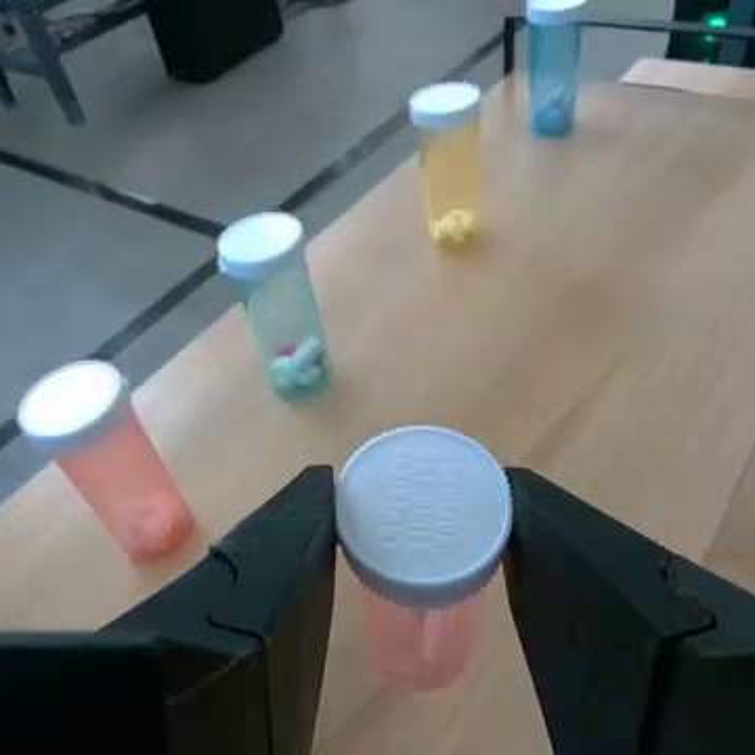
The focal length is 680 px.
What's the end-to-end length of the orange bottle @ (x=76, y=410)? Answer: 6.2 cm.
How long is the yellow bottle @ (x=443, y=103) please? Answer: 6.3 cm.
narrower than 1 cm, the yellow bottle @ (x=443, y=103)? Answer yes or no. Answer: No.
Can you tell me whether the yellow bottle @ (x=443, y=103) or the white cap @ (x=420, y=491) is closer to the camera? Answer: The white cap.
